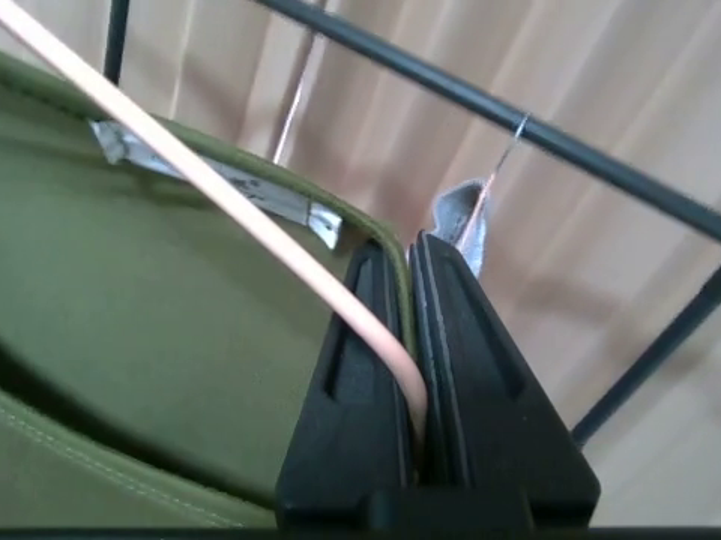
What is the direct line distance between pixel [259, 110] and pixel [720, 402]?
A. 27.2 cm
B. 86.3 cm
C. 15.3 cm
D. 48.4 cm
B. 86.3 cm
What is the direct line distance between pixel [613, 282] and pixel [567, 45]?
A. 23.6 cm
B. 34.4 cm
B. 34.4 cm
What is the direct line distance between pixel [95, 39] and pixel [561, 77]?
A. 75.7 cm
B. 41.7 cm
A. 75.7 cm
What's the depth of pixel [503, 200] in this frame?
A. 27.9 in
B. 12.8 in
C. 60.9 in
A. 27.9 in
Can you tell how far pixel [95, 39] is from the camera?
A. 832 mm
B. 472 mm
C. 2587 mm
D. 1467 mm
A. 832 mm
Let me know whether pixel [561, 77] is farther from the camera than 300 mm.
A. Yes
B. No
A. Yes
